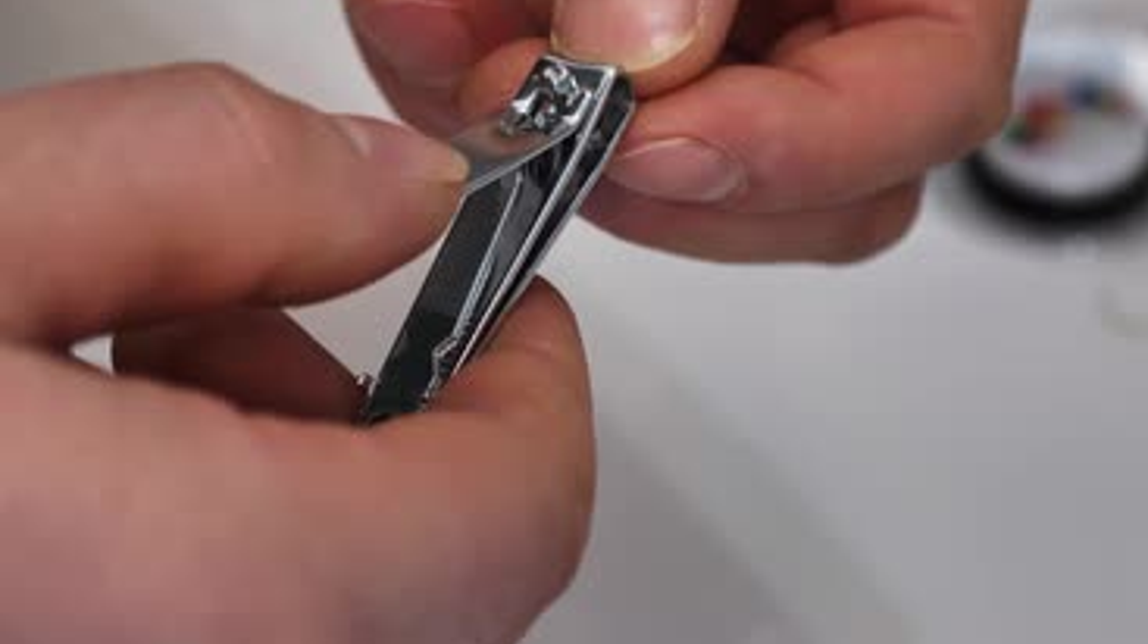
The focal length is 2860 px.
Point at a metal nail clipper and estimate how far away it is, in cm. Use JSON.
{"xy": [505, 223], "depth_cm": 38.1}
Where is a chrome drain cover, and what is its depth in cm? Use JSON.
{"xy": [1096, 139], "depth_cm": 56.8}
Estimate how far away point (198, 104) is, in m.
0.330
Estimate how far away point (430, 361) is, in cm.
37.5
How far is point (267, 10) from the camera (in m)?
0.564
